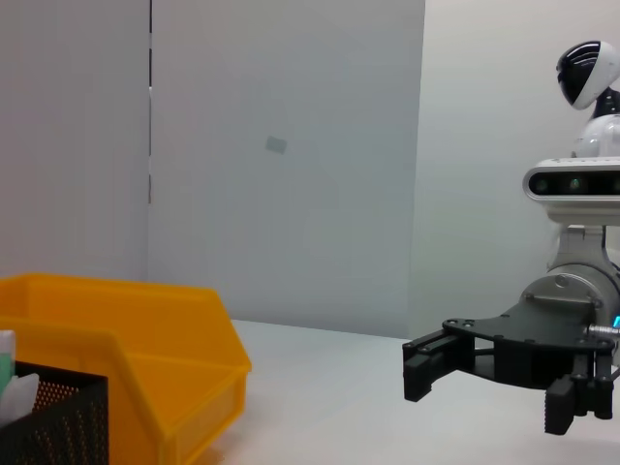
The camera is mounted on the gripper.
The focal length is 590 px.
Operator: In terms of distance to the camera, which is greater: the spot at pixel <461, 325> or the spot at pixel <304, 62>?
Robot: spot at pixel <304, 62>
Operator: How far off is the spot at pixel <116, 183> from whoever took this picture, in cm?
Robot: 79.8
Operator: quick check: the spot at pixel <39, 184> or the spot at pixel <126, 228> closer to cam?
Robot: spot at pixel <39, 184>
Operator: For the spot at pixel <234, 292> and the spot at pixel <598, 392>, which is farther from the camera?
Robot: spot at pixel <234, 292>
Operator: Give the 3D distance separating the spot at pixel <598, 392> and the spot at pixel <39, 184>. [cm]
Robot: 56.0
